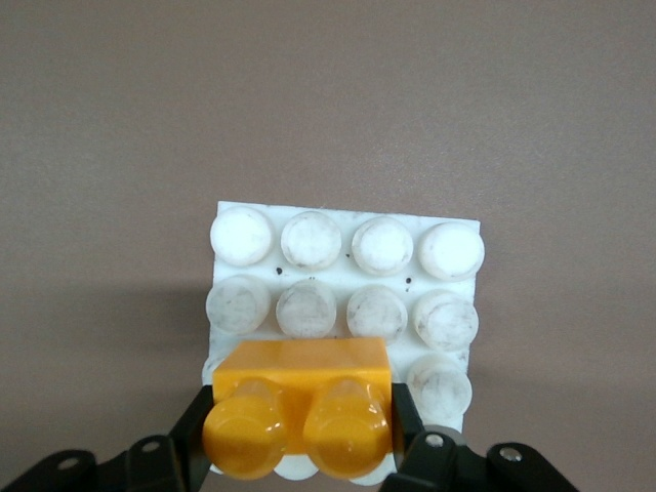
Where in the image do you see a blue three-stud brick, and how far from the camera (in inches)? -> not in the image
Looking at this photo, what's the depth of the yellow block? -> around 5.3 in
Please report the distance between the lens and the spot at (240, 215). -> around 7.0 in
